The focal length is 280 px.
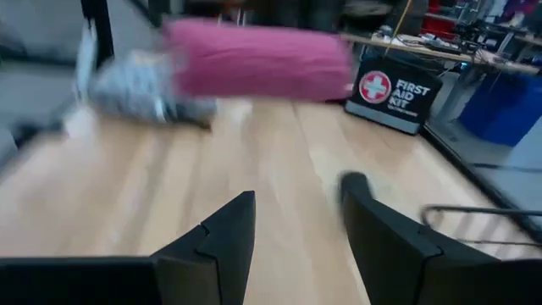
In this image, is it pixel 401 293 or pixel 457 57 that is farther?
pixel 457 57

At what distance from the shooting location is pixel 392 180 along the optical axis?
46.9 centimetres

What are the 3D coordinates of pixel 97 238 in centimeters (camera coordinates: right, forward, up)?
(-18.5, 28.8, -9.0)

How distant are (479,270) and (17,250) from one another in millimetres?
365

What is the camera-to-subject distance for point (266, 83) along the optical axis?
0.19m

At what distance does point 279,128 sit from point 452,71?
14.020ft

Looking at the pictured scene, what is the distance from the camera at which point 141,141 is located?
0.44 meters

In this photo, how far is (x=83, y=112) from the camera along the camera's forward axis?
0.48 meters

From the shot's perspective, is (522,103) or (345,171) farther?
(522,103)

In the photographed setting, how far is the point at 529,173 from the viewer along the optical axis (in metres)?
2.40

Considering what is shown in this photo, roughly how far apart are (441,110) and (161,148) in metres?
3.21

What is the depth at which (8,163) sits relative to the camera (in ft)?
1.15

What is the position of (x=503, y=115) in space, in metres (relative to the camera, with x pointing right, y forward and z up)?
(2.207, 2.587, 0.366)

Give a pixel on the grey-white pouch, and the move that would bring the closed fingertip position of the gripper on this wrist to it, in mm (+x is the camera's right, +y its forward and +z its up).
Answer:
[135,89], offset (-244, 357, 129)

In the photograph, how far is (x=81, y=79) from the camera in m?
0.52

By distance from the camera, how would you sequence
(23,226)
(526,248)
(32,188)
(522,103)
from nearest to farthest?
(23,226), (32,188), (526,248), (522,103)

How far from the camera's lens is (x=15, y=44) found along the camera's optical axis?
58.8 cm

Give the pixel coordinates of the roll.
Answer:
(257, 58)

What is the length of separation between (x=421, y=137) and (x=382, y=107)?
0.12m
